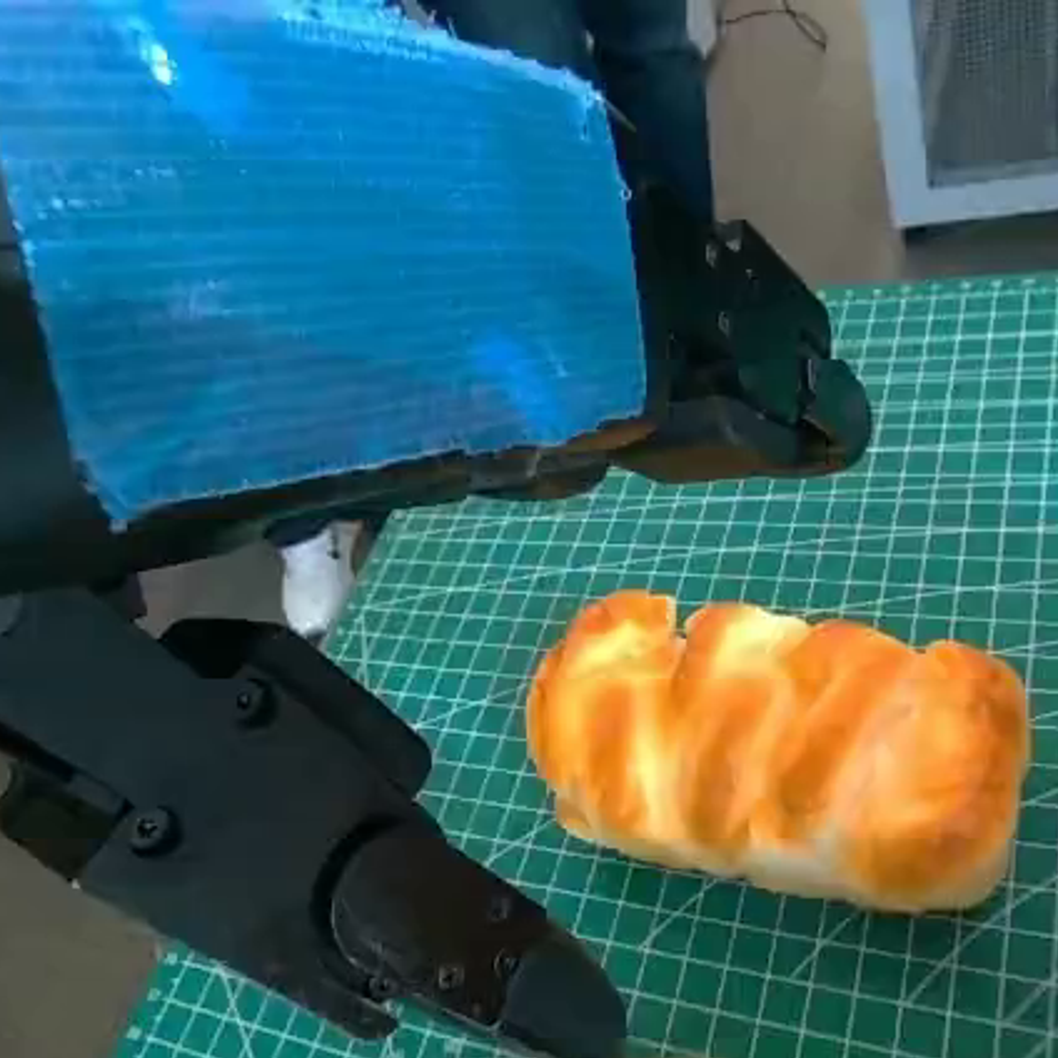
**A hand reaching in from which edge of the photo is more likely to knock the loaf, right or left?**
right

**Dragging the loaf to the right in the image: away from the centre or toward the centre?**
away from the centre

